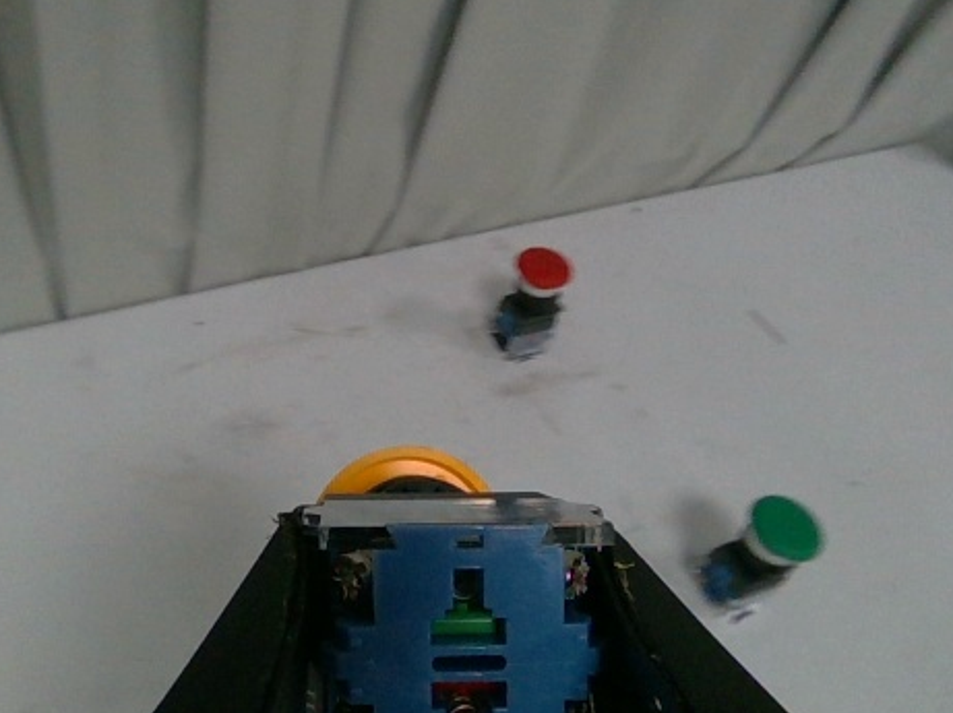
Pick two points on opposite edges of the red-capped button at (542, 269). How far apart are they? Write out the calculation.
Real size ≈ 3.4 cm
Edge pixels: (519, 269), (571, 269)
Apparent size = 571 − 519 = 52 px
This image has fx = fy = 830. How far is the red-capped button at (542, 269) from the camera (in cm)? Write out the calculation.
Depth = focal length × real size / apparent size = 830 × 3.4 / 52 = 54.3 cm
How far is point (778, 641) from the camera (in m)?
0.454
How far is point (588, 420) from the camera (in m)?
0.551
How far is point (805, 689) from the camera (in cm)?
43.8
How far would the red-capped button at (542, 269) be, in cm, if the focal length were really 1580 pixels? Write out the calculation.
Depth = focal length × real size / apparent size = 1580 × 3.4 / 52 = 103.3 cm
